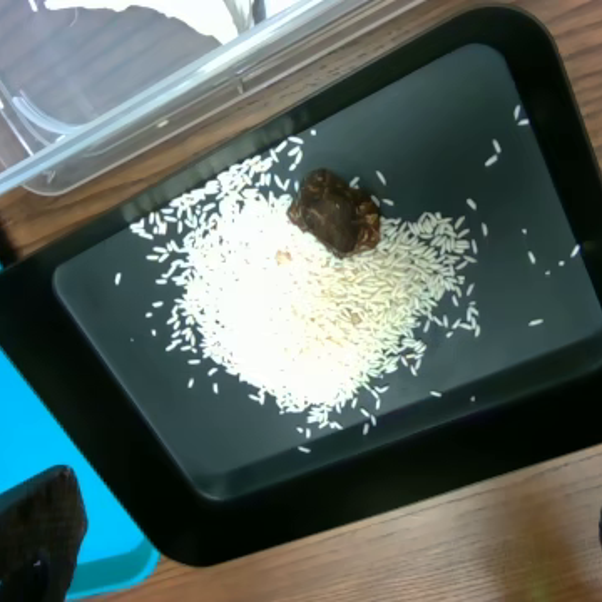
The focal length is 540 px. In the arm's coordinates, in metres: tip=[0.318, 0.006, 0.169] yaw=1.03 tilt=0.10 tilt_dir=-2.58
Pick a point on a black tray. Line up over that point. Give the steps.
Black tray: at (189, 450)
Going straight down, the gripper lands at: (374, 240)
Gap right in the picture ≈ -0.105 m
Gap up in the picture ≈ -0.133 m
Picture right, in the arm's axes = (cos(yaw), sin(yaw)) = (cos(1.03), sin(1.03)) = (0.515, 0.857)
Picture up, in the arm's axes = (-sin(yaw), cos(yaw)) = (-0.857, 0.515)
Move = gap right × picture right + gap up × picture up = -0.105 × (0.515, 0.857) + (-0.133) × (-0.857, 0.515) = (0.060, -0.158) m
Target = tip + move = (0.318, 0.006) + (0.060, -0.158) = (0.378, -0.152) m
Length of the move = √(0.060² + (-0.158)²) = 0.169 m
Lined up to begin with (within 0.02 m)? 0.169 ≥ 0.02, so no
